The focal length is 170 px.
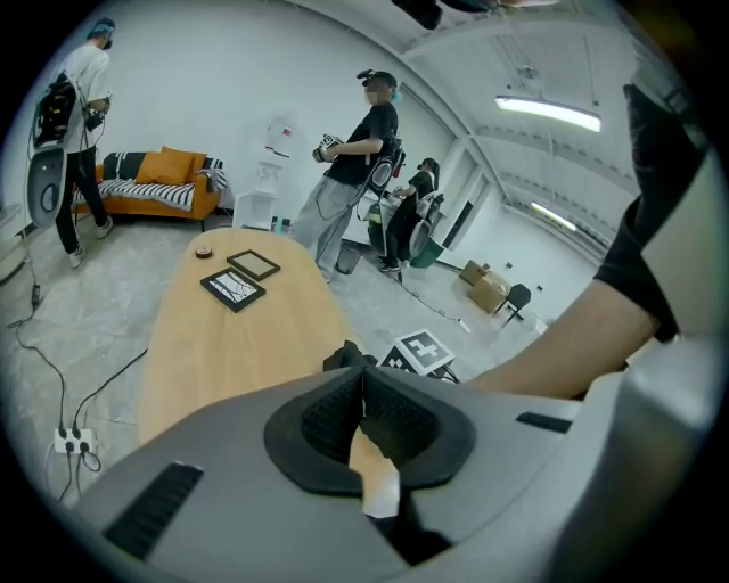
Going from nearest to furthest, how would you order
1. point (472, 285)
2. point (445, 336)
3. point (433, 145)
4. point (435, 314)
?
point (445, 336) → point (435, 314) → point (433, 145) → point (472, 285)

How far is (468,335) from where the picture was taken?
171.9 centimetres

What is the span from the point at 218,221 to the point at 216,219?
0.067 meters

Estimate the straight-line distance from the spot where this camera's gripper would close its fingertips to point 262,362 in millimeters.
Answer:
306

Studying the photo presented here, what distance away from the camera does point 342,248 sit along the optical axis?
62.80 inches

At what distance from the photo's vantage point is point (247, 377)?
0.269 metres

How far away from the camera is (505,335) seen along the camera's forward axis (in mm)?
2234

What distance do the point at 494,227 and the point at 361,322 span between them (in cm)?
532.4

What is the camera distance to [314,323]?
0.455m

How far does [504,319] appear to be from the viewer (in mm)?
2918

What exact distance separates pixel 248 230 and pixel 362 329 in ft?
2.922

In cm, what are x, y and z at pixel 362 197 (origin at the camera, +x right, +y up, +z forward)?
(0.3, 103.8, 182.9)

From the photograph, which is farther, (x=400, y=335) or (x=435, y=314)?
(x=435, y=314)

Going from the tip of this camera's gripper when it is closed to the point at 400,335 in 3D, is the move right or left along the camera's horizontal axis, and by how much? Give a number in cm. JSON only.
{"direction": "right", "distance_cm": 28.0}

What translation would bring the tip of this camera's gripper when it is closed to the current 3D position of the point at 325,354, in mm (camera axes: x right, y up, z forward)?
(-97, -106, 281)

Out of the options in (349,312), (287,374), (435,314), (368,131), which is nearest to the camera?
(287,374)

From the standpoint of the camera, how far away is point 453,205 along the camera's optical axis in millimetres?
3391

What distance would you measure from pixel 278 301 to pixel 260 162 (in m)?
1.660

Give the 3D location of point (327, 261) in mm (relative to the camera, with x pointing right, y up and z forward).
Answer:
(-288, 222, 1385)

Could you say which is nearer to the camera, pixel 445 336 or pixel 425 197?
pixel 445 336

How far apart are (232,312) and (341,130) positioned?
225.8cm

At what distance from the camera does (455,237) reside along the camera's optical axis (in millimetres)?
4113

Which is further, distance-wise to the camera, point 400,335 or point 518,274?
point 518,274

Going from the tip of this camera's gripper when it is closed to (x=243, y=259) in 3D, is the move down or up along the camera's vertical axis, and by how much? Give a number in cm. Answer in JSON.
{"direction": "up", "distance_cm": 15.3}

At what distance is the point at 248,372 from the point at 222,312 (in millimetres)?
171

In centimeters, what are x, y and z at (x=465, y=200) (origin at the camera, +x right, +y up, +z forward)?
(226.2, 192.7, 322.0)

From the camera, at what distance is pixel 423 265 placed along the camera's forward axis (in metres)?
2.998
